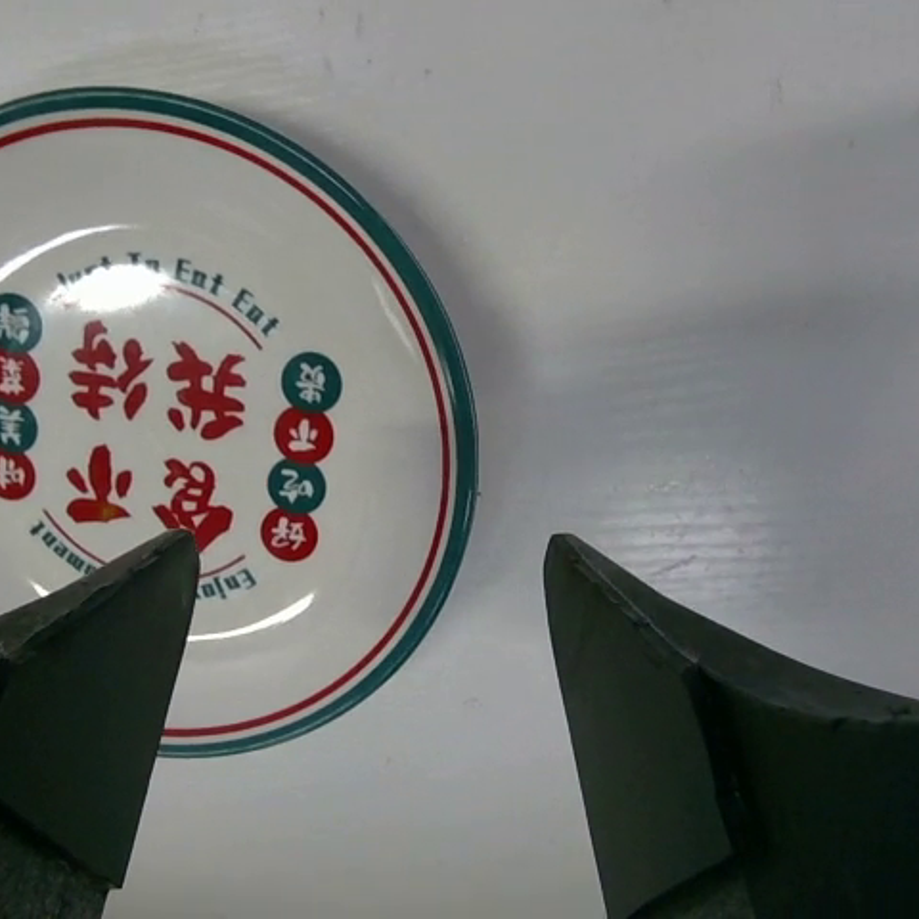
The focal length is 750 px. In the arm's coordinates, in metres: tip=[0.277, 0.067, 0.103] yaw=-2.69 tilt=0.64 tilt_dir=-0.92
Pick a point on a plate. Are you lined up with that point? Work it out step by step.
Plate: pixel (117, 320)
Spot straight below the gripper: (418, 453)
Offset right in the picture ≈ -0.093 m
Offset up in the picture ≈ 0.039 m
Picture right, in the arm's axes = (cos(yaw), sin(yaw)) = (cos(-2.69), sin(-2.69)) = (-0.900, -0.436)
Picture up, in the arm's axes = (-sin(yaw), cos(yaw)) = (0.436, -0.900)
Move = offset right × picture right + offset up × picture up = -0.093 × (-0.900, -0.436) + 0.039 × (0.436, -0.900) = (0.101, 0.005) m
New position = tip + move = (0.277, 0.067) + (0.101, 0.005) = (0.378, 0.072) m
Length of the move = √(0.101² + 0.005²) = 0.101 m
Lined up (within 0.02 m)? 0.101 ≥ 0.02, so no
